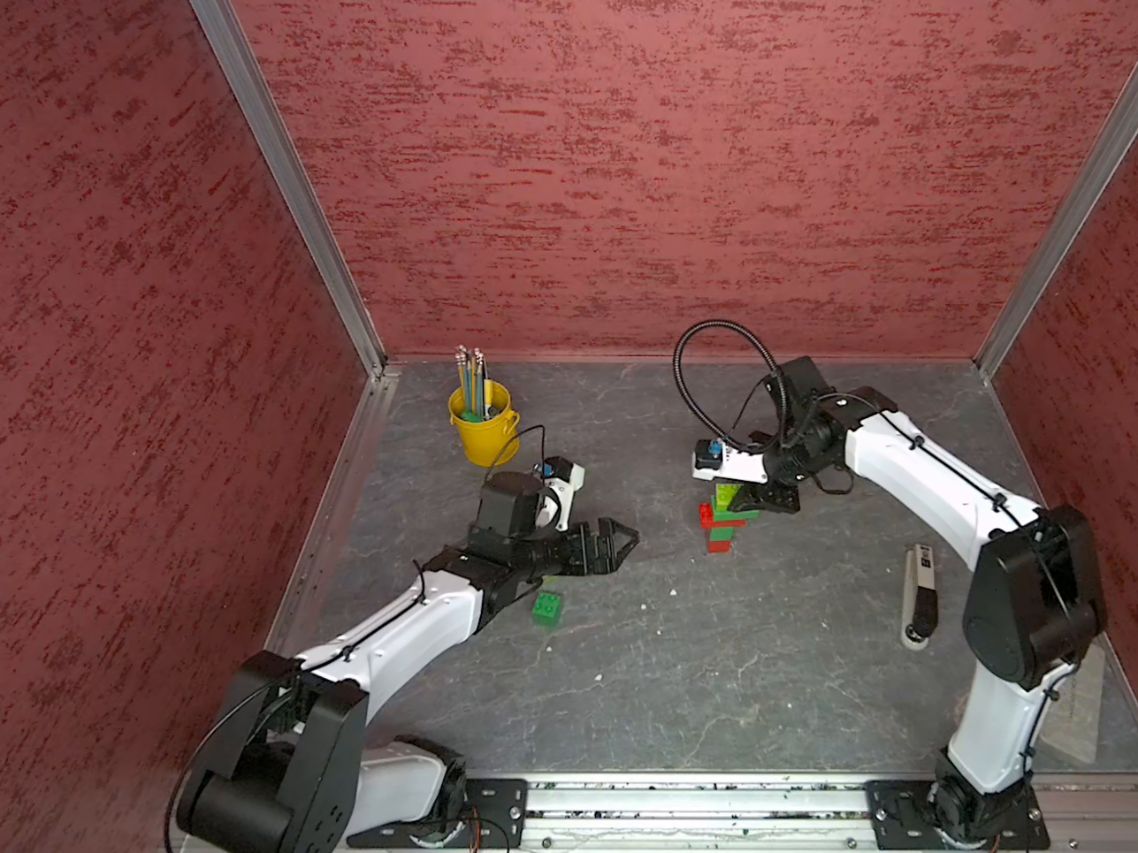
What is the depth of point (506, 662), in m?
0.87
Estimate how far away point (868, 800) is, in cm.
76.4
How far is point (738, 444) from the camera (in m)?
0.77
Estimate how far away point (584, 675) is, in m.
0.86
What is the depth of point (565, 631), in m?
0.90
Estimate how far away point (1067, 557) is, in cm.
52.5
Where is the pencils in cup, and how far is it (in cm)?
(473, 382), 100.8 cm
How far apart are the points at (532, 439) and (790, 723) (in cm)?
60.2
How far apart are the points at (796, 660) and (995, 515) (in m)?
0.45
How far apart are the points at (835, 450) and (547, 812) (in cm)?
55.3
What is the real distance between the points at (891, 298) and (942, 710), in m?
0.68
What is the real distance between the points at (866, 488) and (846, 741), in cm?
39.8
